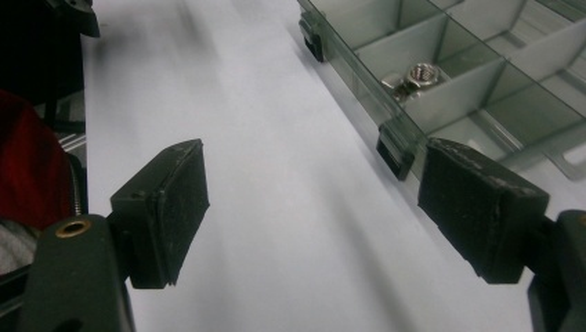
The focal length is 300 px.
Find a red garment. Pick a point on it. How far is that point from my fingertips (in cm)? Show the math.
Where the fingertips would meet: at (316, 183), depth ≈ 11.2 cm
Red garment: at (35, 170), depth ≈ 23.8 cm
Ahead = object depth − fingertip depth = 23.8 − 11.2 = 12.6 cm
Right of the fingertips ≈ -21.4 cm
Down from the fingertips ≈ -0.2 cm
Total distance = √(ahead² + right² + down²) = √(12.6² + (-21.4)² + (-0.2)²) = 24.8 cm
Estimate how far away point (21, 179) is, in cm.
23.3
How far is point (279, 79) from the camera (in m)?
0.241
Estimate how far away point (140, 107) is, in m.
0.255
